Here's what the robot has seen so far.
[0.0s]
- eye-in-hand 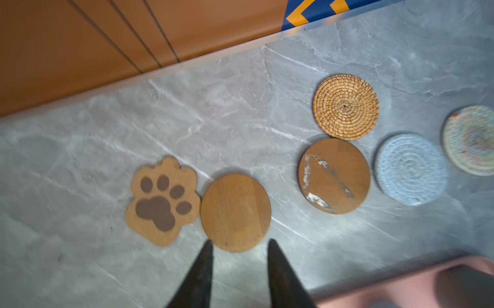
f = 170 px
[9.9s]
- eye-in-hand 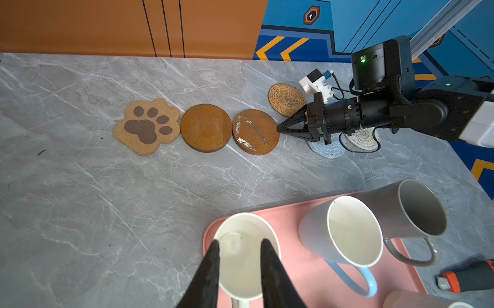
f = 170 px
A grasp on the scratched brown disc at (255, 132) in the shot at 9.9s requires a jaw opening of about 0.11 m.
